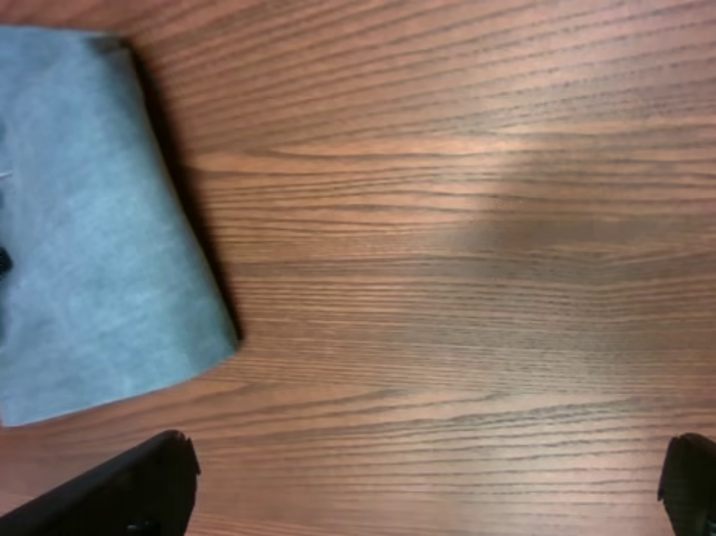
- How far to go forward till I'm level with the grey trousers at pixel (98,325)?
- 21.6 cm.
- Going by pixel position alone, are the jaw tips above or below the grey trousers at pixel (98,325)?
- Below.
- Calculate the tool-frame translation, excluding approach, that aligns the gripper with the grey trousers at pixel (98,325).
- Left: 22.3 cm; down: 9.7 cm.
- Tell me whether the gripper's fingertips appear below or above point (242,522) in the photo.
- Above.
